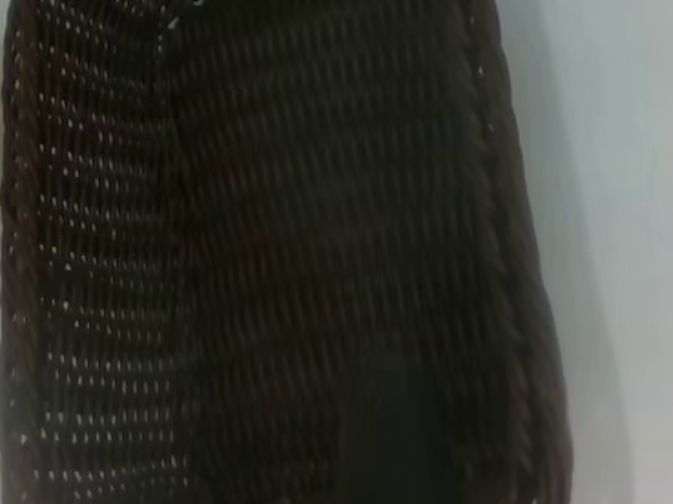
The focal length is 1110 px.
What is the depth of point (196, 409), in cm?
47.5
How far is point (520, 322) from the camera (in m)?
0.351
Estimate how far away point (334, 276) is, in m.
0.472
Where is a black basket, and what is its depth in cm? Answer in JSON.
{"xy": [261, 192], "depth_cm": 50.0}
